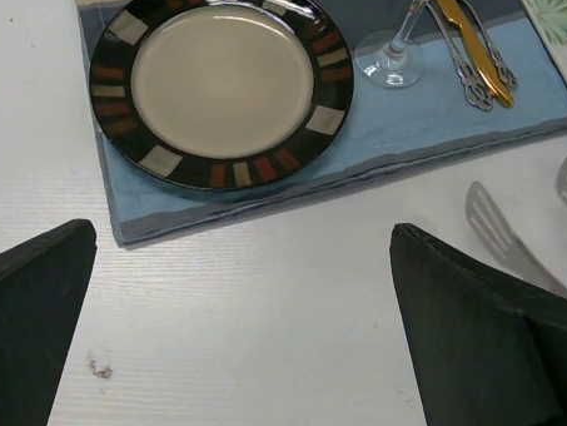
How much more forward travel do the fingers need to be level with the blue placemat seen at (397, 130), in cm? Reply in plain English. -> Depth-wise, along the approach, the blue placemat seen at (397, 130) lies in front of the fingers by 21.1 cm.
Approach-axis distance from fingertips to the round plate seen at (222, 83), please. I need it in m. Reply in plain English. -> In the gripper's forward direction, the gap from the tips to the round plate seen at (222, 83) measures 0.248 m.
